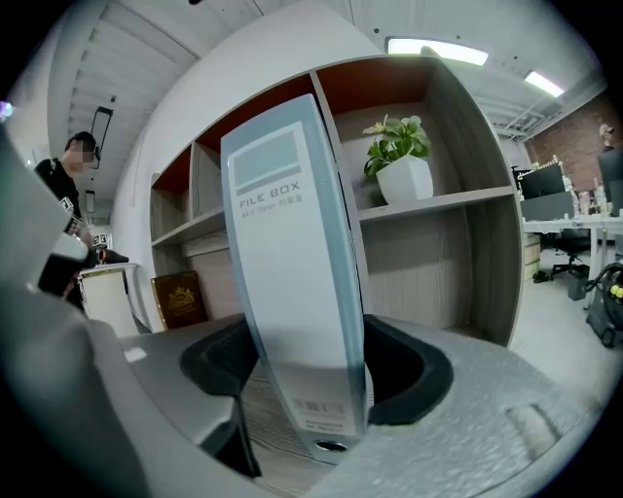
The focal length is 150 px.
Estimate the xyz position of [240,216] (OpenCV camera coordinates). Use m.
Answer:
(-0.032, -0.012, 0.060)

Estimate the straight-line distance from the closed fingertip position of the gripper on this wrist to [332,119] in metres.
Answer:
0.233

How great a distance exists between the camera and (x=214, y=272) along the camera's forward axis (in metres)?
0.425

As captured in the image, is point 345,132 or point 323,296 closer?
point 323,296

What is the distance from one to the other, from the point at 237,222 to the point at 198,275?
0.566m

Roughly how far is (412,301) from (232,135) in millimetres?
371

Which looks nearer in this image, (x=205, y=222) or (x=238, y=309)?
(x=205, y=222)

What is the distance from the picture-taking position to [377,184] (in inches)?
10.96

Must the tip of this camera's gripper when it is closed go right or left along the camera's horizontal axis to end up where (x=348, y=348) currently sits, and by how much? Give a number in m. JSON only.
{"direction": "right", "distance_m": 0.021}

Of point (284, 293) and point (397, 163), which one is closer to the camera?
point (284, 293)

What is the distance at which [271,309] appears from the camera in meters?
0.059

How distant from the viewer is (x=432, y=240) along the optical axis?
9.85 inches

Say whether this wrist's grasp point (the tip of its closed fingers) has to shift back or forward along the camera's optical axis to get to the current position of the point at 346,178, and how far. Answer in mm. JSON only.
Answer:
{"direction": "forward", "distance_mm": 60}

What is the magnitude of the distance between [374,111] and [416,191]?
10.15 inches

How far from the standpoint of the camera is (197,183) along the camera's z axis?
10.50 inches

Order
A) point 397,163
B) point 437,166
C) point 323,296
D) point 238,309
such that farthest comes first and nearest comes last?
point 238,309 → point 437,166 → point 397,163 → point 323,296

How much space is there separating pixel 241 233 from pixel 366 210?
0.473 feet

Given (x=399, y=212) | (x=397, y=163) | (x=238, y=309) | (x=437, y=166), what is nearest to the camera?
(x=399, y=212)

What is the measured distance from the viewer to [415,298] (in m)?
0.264

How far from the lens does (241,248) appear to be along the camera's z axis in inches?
2.41

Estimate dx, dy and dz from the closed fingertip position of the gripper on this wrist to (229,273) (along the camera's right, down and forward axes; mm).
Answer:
(-245, 39, 298)

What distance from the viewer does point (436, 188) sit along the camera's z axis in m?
0.240

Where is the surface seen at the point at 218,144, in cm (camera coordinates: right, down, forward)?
(-24.4, -25.6, 30.0)

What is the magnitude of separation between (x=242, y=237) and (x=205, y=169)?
370 mm

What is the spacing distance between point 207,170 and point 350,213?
1.178ft

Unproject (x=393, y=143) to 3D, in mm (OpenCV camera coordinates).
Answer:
(122, -151, 181)

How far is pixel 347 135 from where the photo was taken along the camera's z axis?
285 mm
